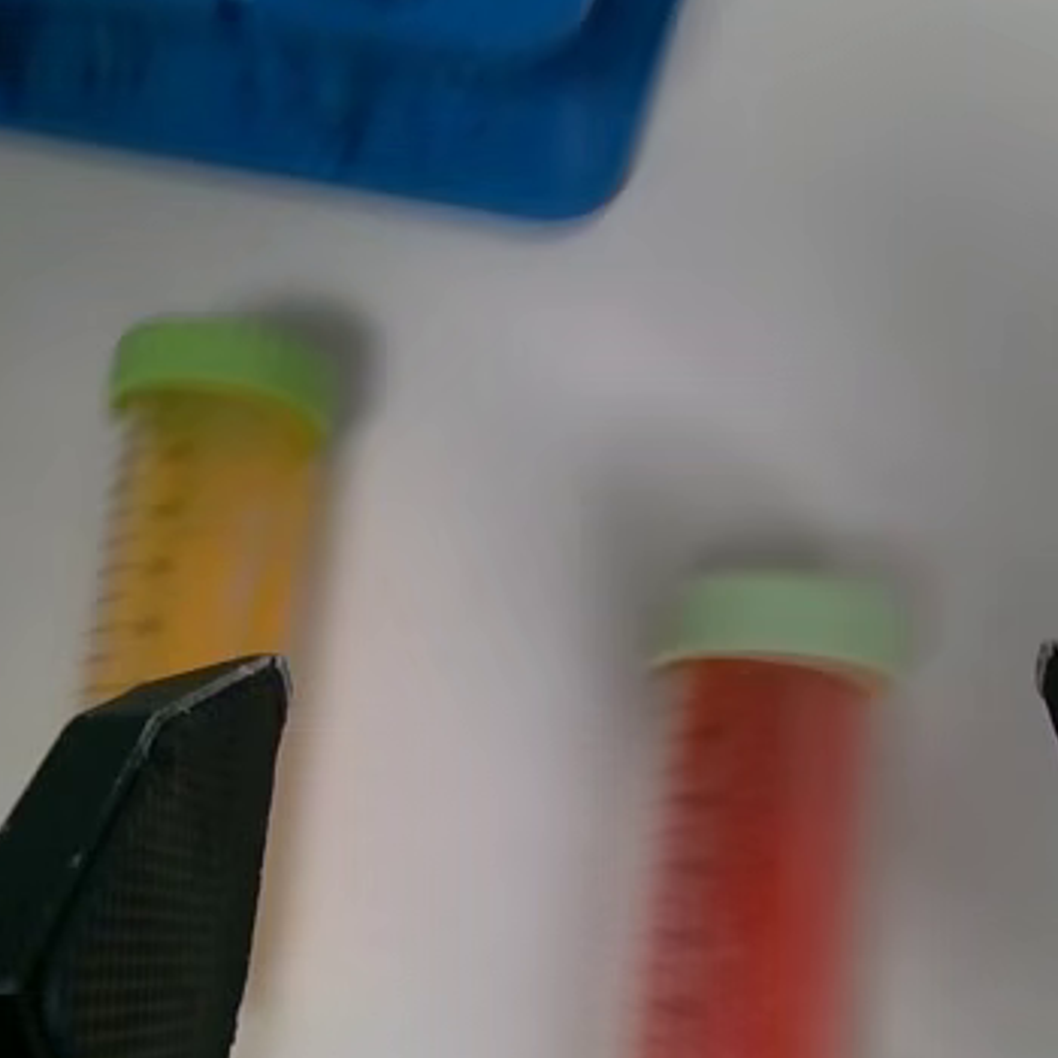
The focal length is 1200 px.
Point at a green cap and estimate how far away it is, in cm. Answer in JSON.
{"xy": [167, 355], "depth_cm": 17.1}
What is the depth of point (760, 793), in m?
0.158
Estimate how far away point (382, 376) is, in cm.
19.7
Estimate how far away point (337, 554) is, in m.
0.190
